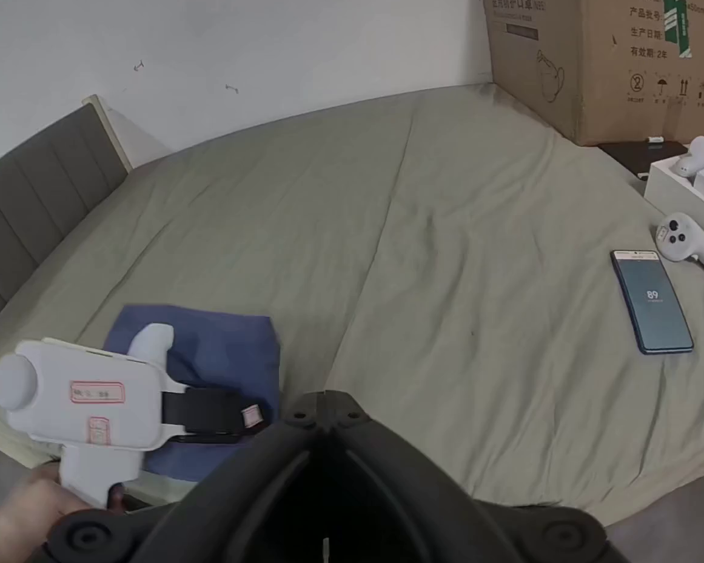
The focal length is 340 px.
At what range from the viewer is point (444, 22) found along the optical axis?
2.932 ft

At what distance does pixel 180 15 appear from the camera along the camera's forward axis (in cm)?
84.4

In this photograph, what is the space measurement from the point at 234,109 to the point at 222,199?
62.1 centimetres

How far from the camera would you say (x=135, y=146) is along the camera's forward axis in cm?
118.5

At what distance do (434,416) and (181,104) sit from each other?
4.348 feet

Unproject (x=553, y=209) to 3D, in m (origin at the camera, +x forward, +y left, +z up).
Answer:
(0.459, -0.307, 0.102)

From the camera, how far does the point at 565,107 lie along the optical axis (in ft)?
1.979

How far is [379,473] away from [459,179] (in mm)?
568

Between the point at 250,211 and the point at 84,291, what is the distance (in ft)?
1.298

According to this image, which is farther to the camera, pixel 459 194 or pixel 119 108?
pixel 119 108

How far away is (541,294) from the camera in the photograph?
1.187 ft

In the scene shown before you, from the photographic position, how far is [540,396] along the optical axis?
11.10 inches

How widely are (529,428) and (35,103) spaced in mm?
1982

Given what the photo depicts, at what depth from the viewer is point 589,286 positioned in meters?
0.352

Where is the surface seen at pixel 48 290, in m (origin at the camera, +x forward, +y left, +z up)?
(0.617, 0.732, -0.039)

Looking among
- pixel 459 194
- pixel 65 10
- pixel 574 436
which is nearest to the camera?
pixel 574 436

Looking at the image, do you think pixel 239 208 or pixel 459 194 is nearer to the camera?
pixel 459 194

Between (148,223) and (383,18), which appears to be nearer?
(148,223)

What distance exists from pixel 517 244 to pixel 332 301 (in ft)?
0.834

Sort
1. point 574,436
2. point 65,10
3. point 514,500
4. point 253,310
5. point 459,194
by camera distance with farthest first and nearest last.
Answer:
point 65,10 > point 459,194 > point 253,310 > point 574,436 > point 514,500

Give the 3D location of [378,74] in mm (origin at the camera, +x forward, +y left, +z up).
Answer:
(1029, -101, 698)

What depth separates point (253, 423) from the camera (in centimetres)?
25.7

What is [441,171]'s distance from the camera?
1.961ft
